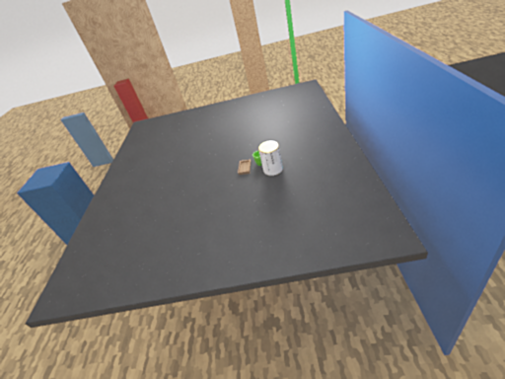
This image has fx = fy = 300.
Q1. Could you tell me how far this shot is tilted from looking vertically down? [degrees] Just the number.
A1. 51

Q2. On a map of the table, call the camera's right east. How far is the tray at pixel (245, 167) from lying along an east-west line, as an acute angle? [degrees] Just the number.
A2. 86

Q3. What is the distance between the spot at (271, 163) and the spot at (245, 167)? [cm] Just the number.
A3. 15

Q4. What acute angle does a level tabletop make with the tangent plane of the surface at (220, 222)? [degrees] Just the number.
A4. 0

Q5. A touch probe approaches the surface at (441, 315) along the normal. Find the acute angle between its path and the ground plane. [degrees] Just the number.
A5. 0

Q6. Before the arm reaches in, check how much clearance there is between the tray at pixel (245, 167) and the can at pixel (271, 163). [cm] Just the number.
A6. 6

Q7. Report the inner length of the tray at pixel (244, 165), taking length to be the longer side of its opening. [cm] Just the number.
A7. 7

